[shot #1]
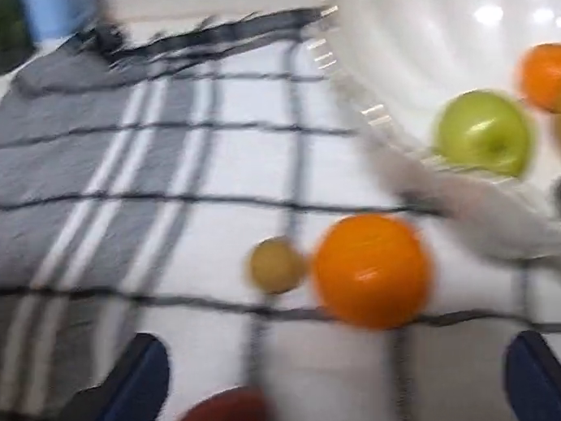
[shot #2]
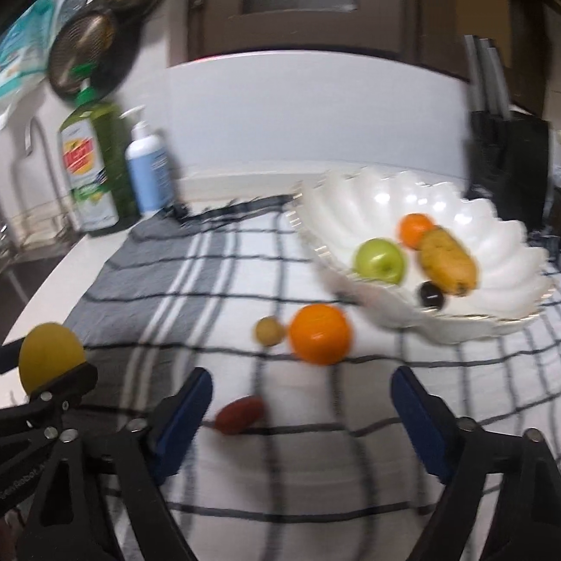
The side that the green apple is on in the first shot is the right.
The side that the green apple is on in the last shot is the right.
